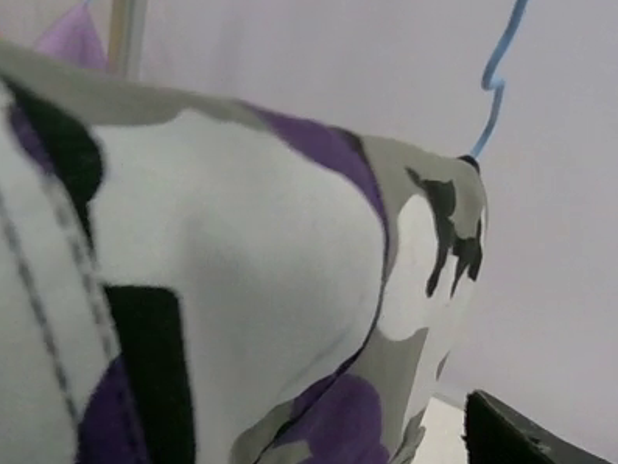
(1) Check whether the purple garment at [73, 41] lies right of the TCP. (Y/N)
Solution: N
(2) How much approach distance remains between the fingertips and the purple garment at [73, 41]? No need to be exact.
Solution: Close to 0.38 metres.
